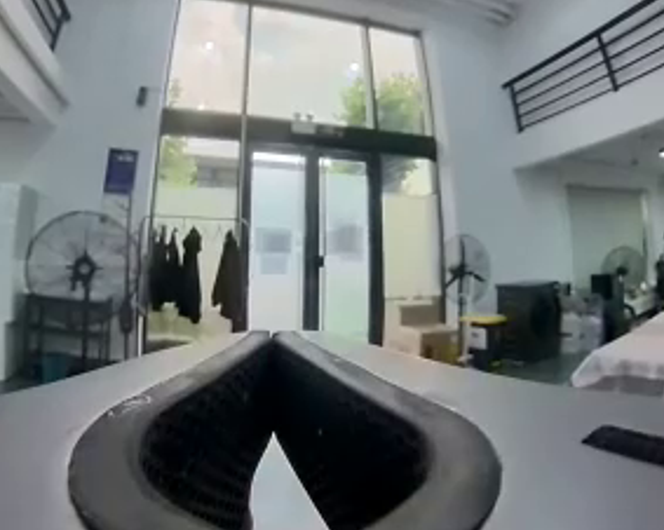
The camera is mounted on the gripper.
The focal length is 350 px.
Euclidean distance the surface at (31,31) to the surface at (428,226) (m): 4.67
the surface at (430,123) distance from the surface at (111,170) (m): 4.06
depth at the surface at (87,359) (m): 2.68
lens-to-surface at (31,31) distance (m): 1.63
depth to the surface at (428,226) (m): 4.60
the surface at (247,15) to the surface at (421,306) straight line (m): 4.05
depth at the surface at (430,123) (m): 4.63
